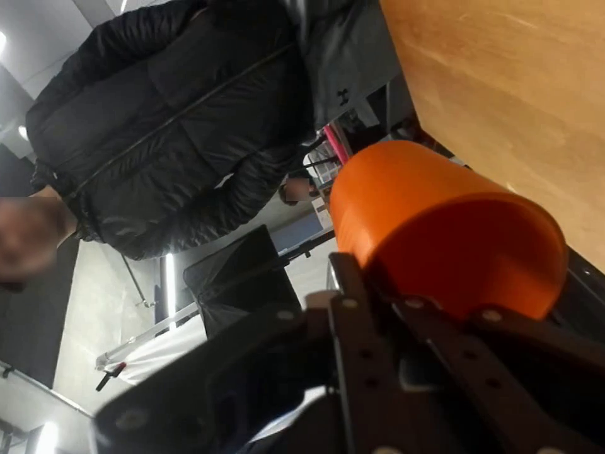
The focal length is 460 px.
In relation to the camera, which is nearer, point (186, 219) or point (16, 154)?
point (186, 219)

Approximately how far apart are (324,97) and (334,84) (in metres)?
0.035

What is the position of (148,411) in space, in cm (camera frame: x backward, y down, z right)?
(-8.5, 3.5, -2.9)

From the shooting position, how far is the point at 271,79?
3.246 ft

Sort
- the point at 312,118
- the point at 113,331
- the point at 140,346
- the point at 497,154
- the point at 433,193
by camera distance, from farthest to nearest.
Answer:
the point at 113,331
the point at 140,346
the point at 312,118
the point at 497,154
the point at 433,193

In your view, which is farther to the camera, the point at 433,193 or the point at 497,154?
the point at 497,154

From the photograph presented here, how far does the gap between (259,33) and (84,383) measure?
11.015 feet

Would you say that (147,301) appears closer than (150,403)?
No

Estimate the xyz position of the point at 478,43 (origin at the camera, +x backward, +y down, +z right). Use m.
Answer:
(-0.427, -0.164, 0.156)

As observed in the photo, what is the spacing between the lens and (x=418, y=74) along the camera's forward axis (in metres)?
0.632

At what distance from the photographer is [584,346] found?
0.371ft

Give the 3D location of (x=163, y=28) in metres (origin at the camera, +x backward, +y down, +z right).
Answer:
(-0.982, -0.428, -0.300)

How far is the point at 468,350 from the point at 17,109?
5.190 metres

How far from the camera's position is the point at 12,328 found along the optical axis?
3033 mm

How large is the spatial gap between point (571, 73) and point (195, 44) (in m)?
0.804

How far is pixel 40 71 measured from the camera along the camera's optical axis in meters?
4.516

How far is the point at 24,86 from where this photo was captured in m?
4.551

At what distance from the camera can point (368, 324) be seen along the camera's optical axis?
4.55 inches

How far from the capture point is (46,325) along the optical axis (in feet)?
10.953

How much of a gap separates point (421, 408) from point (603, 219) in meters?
0.356

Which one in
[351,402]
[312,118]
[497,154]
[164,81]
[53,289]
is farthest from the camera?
[53,289]

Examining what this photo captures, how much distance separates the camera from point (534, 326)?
0.121 m

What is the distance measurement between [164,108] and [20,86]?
4540 mm
